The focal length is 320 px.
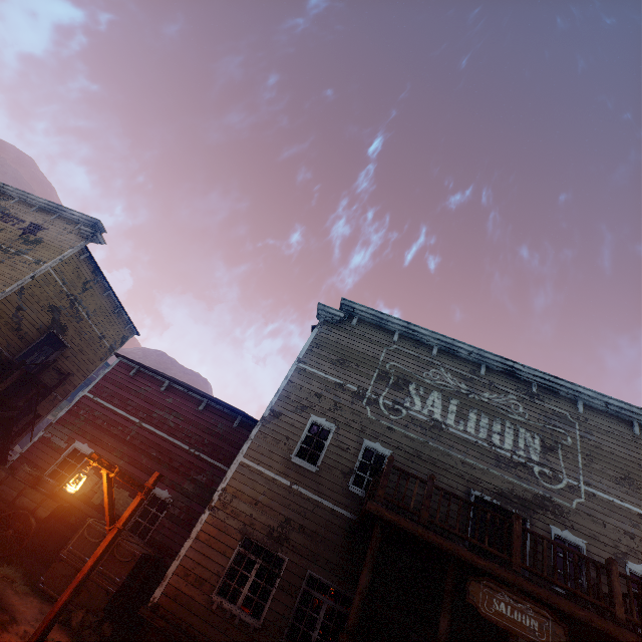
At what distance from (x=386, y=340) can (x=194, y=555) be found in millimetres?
9782

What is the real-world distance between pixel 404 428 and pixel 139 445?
10.6 meters

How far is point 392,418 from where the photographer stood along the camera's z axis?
1156 centimetres

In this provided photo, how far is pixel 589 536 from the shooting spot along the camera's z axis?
31.6ft

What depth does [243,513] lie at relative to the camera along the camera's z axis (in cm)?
940

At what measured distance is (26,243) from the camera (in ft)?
57.5

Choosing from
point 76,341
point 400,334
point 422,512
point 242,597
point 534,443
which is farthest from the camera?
point 76,341

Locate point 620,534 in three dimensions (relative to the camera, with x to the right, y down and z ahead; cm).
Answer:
(908, 646, 973)

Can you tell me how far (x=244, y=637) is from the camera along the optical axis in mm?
7758

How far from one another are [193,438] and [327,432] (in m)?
6.37

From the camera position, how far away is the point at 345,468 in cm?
1037

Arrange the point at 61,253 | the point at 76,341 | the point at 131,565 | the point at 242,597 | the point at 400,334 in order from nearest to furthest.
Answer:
the point at 242,597 → the point at 131,565 → the point at 400,334 → the point at 61,253 → the point at 76,341

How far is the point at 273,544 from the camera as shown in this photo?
29.4 ft

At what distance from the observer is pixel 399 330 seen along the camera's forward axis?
14078 millimetres

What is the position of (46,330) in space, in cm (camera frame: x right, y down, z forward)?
(-1509, 52, 1766)

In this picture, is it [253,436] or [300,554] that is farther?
[253,436]

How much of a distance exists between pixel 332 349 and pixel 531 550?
880 cm

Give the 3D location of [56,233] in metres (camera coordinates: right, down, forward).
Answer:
(-14.99, -4.98, 18.20)

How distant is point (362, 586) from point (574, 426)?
33.6 ft

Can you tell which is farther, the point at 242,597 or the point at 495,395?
the point at 495,395

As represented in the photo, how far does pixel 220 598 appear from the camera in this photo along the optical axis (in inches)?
320

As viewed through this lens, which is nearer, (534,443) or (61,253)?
(534,443)

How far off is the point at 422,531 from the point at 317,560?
383 centimetres
